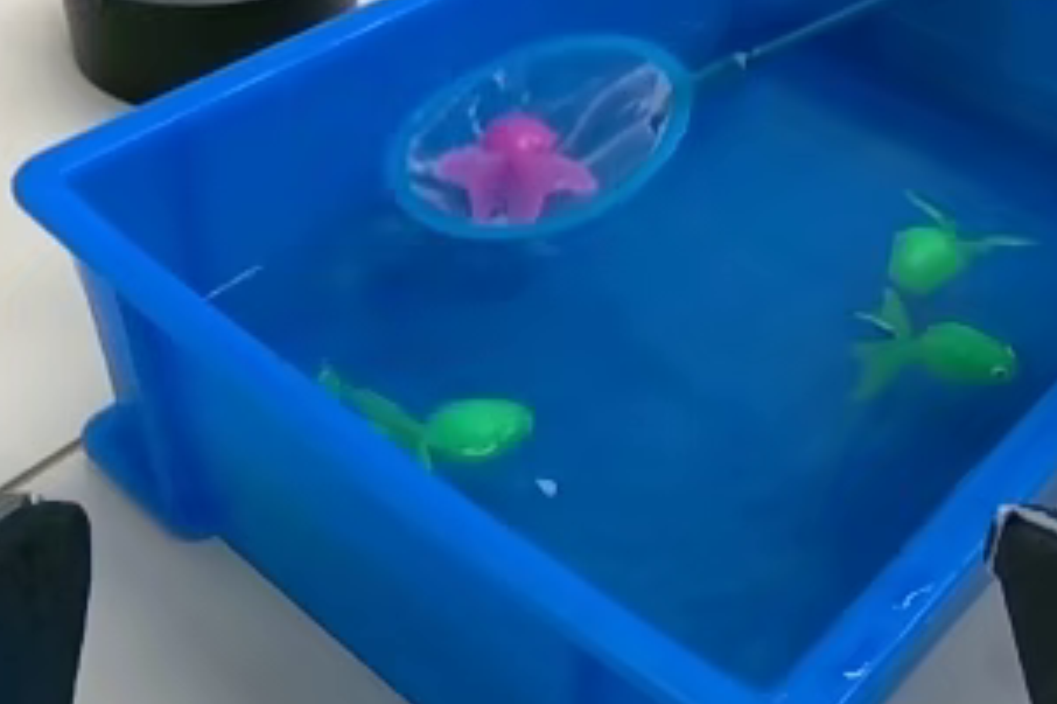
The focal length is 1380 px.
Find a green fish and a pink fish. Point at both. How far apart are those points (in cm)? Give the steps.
Green fish: pixel (946, 348), depth ≈ 33.3 cm
Pink fish: pixel (519, 169), depth ≈ 33.4 cm
Gap across the image ≈ 11.2 cm
Depth gap = 33.4 − 33.3 = 0.1 cm
Distance = √(gap across the image² + depth gap²) = √(11.2² + 0.1²) = 11.2 cm
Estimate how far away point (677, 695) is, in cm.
19.0
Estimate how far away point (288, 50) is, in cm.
29.8
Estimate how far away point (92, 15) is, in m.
0.41
